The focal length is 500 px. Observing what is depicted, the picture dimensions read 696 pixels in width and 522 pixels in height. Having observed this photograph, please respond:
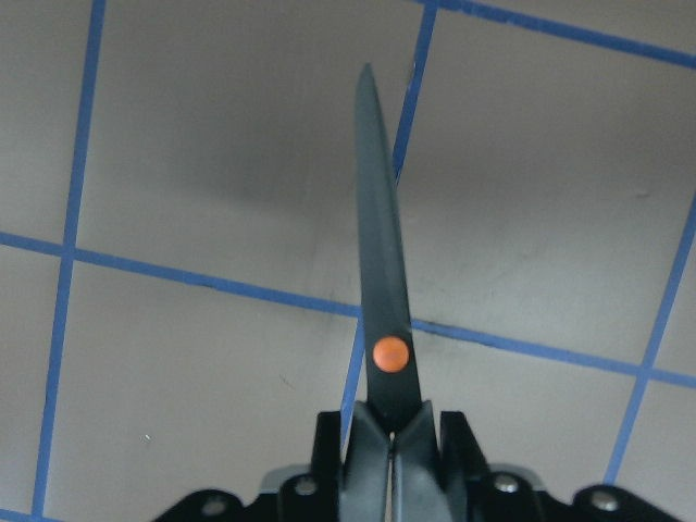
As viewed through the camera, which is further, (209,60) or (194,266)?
(194,266)

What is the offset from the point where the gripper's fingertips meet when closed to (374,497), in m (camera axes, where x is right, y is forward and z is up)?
(-0.006, -0.019, -0.008)

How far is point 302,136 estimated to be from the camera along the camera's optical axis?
1.270ft

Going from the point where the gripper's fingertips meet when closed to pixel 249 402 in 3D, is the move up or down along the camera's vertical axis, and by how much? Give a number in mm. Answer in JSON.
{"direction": "down", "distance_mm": 61}

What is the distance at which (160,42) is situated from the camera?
1.232ft

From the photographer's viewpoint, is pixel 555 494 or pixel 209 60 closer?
pixel 209 60

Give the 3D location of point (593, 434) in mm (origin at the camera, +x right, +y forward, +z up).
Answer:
(204, 425, -148)

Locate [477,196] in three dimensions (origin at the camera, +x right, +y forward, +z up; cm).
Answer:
(9.8, 39.5, 5.0)

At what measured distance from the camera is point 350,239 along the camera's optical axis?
40.0cm

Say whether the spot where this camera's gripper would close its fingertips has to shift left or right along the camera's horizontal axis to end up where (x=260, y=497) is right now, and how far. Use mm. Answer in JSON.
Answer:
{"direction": "left", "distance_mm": 33}

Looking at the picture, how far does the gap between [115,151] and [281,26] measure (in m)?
0.158

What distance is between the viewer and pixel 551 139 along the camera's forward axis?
0.388m

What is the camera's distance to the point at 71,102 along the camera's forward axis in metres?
0.382

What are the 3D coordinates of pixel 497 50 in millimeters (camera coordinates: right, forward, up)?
(109, 378, 158)

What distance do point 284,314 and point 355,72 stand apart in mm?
197

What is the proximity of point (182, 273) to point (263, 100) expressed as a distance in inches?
5.92

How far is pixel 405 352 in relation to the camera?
0.145 meters

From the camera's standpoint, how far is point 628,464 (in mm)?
430

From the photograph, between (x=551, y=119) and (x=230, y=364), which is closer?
(x=551, y=119)

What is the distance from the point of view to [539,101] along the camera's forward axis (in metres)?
0.384

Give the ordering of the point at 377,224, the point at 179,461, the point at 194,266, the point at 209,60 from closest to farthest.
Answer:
1. the point at 377,224
2. the point at 209,60
3. the point at 194,266
4. the point at 179,461

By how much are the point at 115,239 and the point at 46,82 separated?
128mm

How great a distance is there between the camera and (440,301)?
0.408 metres

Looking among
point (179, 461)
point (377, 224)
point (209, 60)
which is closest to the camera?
point (377, 224)

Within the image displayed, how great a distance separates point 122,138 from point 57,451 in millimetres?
270

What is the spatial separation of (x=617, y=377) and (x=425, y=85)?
286mm

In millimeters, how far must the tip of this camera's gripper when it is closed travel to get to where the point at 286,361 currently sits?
264
